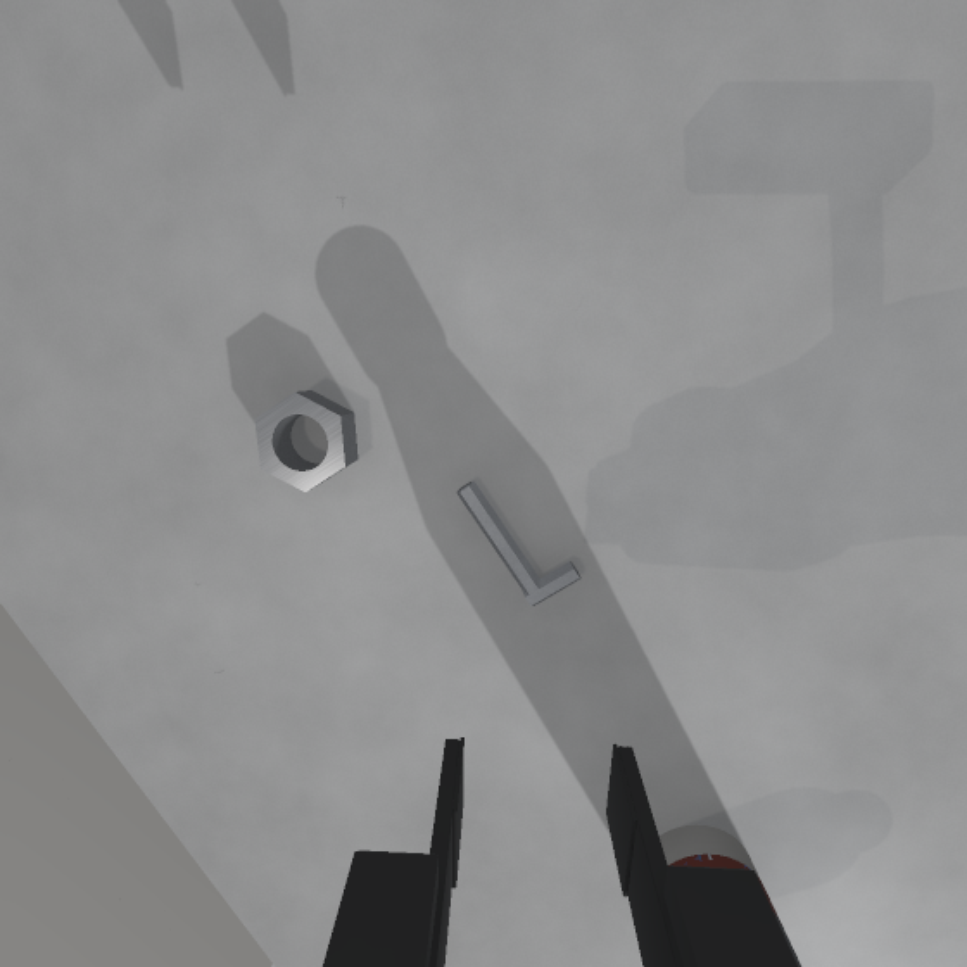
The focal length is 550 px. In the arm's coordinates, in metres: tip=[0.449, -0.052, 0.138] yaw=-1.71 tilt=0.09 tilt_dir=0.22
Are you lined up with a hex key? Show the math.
Hex key: at (511, 549)
Going straight down, the gripper lands at: (529, 594)
Offset right in the image ≈ -0.007 m
Offset up in the image ≈ 0.017 m
Image right, in the arm's axes = (cos(yaw), sin(yaw)) = (cos(-1.71), sin(-1.71)) = (-0.139, -0.990)
Image up, in the arm's axes = (-sin(yaw), cos(yaw)) = (0.990, -0.139)
Move = offset right * image right + offset up * image up = -0.007 * (-0.139, -0.990) + 0.017 * (0.990, -0.139) = (0.018, 0.005) m
Target = tip + move = (0.449, -0.052) + (0.018, 0.005) = (0.467, -0.047) m
Distance to move = sqrt(0.018^2 + 0.005^2) = 0.019 m
Lined up (within 0.02 m)? 0.019 < 0.02, so yes
